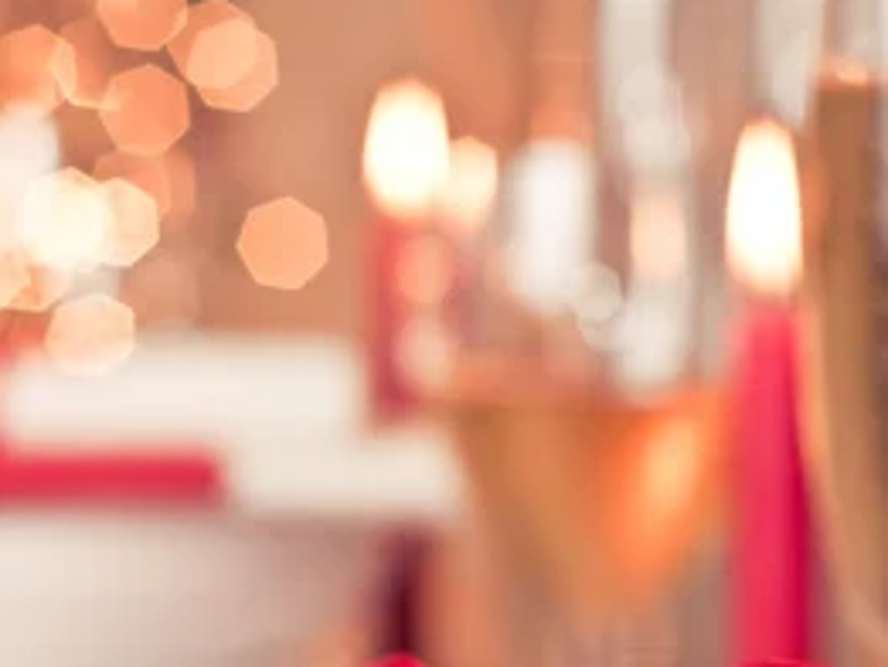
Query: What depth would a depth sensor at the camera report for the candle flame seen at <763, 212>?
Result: 113 centimetres
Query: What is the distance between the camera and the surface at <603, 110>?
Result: 121 centimetres
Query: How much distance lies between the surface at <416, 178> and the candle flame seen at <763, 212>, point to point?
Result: 40 centimetres
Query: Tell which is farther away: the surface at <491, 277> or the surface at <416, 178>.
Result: the surface at <416, 178>
